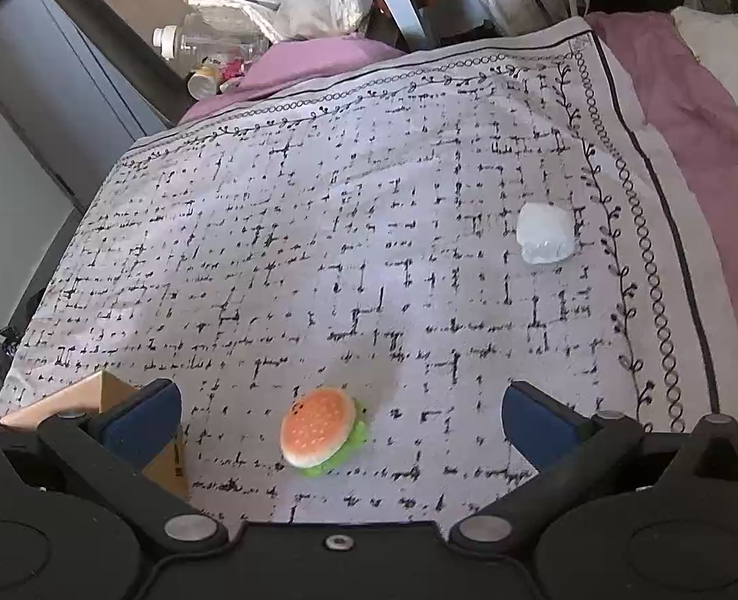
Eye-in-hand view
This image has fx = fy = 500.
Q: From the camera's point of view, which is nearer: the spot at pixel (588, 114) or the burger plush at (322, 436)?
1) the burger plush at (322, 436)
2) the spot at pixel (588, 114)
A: 1
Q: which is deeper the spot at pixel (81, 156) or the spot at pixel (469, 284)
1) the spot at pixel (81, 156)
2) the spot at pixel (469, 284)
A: 1
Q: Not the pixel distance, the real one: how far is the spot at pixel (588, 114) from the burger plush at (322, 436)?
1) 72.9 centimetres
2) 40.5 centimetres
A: 2
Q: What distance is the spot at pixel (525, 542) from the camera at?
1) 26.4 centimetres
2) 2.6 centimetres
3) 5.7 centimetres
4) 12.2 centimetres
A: 3
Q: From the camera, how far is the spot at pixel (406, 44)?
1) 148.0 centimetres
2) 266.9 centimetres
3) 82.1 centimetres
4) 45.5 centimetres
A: 3
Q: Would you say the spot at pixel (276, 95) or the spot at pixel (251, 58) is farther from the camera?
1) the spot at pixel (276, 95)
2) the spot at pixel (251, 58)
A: 2
